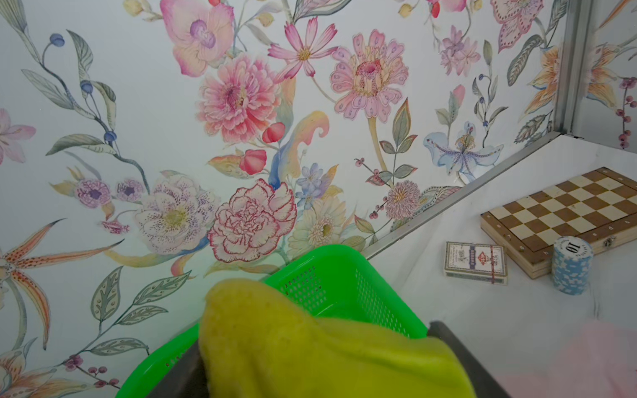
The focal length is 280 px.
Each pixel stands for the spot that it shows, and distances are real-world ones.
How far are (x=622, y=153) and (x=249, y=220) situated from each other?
73.7 centimetres

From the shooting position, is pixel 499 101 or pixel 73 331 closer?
pixel 73 331

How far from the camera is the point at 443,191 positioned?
2.100 feet

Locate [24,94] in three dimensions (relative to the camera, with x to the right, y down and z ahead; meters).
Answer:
(-0.324, -0.108, 0.315)

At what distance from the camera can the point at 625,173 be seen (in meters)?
0.500

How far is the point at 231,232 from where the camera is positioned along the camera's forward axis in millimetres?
479

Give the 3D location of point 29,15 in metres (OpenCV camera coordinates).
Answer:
(-0.299, -0.178, 0.290)

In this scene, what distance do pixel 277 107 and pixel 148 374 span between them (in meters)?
0.395

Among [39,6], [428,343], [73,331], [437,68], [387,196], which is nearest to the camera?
[428,343]

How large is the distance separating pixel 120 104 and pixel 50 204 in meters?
0.149

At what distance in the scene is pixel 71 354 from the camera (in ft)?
1.491

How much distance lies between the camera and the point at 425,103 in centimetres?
52.8

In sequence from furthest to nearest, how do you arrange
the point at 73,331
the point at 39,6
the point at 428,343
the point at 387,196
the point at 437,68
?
1. the point at 387,196
2. the point at 437,68
3. the point at 73,331
4. the point at 39,6
5. the point at 428,343

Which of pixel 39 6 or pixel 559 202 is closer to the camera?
pixel 39 6

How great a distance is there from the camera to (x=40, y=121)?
0.330m

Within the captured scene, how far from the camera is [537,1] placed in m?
0.515

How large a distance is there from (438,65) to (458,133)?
156 mm

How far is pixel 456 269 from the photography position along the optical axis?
1.489 ft

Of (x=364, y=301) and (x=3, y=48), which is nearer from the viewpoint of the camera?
(x=3, y=48)

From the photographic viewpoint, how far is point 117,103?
1.145 ft

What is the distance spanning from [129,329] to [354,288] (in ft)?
1.196

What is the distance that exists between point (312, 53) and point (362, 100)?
115mm

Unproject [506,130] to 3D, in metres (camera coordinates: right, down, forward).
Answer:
(0.445, -0.152, 0.642)
